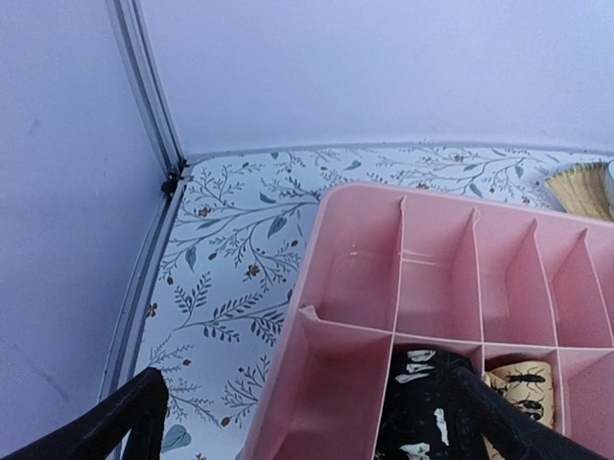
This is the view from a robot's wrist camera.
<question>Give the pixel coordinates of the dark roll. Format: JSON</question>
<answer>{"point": [427, 402]}</answer>
